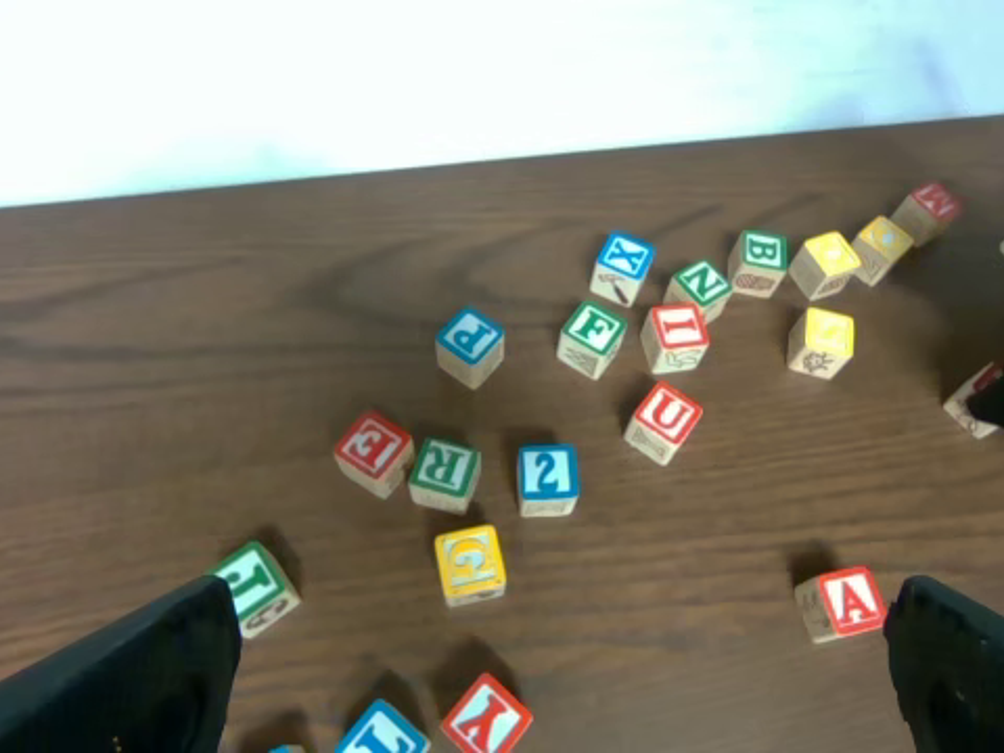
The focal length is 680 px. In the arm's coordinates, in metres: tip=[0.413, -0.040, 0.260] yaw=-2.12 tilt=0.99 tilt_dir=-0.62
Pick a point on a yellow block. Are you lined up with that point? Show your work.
Yellow block: at (471, 561)
Where the gripper would land, going straight down: (493, 721)
Gap right in the picture ≈ -0.015 m
Gap up in the picture ≈ 0.070 m
Picture right, in the arm's axes = (cos(yaw), sin(yaw)) = (cos(-2.12), sin(-2.12)) = (-0.522, -0.853)
Picture up, in the arm's axes = (-sin(yaw), cos(yaw)) = (0.853, -0.522)
Move = gap right × picture right + gap up × picture up = -0.015 × (-0.522, -0.853) + 0.070 × (0.853, -0.522) = (0.068, -0.024) m
Goal = tip + move = (0.413, -0.040) + (0.068, -0.024) = (0.481, -0.064) m
Distance to move = √(0.068² + (-0.024)²) = 0.072 m
Lined up (within 0.02 m)? 0.072 ≥ 0.02, so no
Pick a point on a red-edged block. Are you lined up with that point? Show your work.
Red-edged block: at (373, 452)
Where the gripper would land, going straight down: (493, 721)
Gap right in the picture ≈ -0.069 m
Gap up in the picture ≈ 0.123 m
Picture right, in the arm's axes = (cos(yaw), sin(yaw)) = (cos(-2.12), sin(-2.12)) = (-0.522, -0.853)
Picture up, in the arm's axes = (-sin(yaw), cos(yaw)) = (0.853, -0.522)
Move = gap right × picture right + gap up × picture up = -0.069 × (-0.522, -0.853) + 0.123 × (0.853, -0.522) = (0.141, -0.005) m
Goal = tip + move = (0.413, -0.040) + (0.141, -0.005) = (0.554, -0.045) m
Distance to move = √(0.141² + (-0.005)²) = 0.141 m
Lined up (within 0.02 m)? 0.141 ≥ 0.02, so no
